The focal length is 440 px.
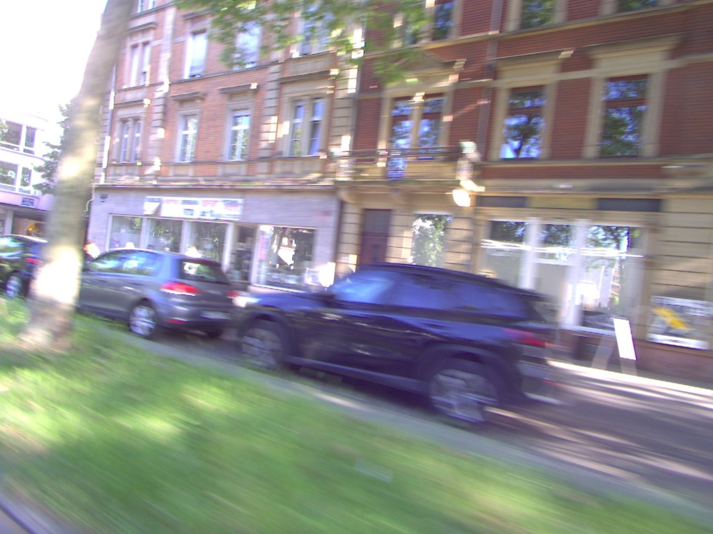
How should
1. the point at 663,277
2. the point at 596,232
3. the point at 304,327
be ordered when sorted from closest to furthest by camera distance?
the point at 304,327, the point at 663,277, the point at 596,232

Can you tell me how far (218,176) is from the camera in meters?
18.2

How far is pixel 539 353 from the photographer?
4.37m

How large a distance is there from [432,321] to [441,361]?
46cm

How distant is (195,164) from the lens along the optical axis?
62.1 ft

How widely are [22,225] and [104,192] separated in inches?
817

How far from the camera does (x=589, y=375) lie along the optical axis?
363 inches

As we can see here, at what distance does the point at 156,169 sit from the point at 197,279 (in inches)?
577

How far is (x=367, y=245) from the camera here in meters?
14.7

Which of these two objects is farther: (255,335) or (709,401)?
(709,401)

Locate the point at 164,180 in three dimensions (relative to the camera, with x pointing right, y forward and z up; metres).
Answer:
(-8.75, 19.94, 3.78)

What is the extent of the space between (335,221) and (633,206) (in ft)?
27.9

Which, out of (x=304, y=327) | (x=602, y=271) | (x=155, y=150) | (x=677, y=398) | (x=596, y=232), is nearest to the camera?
(x=304, y=327)

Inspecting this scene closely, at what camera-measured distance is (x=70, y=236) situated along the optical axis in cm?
509

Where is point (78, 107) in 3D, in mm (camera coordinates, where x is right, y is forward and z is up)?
(-3222, 5071, 1774)

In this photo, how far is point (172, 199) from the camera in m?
19.2

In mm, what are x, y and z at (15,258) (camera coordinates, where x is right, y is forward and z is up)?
(-7479, 9510, 168)

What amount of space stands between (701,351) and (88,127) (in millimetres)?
12357

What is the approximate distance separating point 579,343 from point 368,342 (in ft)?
26.5

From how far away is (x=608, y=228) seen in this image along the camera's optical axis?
11.8 m

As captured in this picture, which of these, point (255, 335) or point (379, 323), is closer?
point (379, 323)

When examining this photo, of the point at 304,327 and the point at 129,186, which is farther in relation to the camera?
the point at 129,186

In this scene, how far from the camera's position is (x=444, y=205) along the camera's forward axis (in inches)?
519
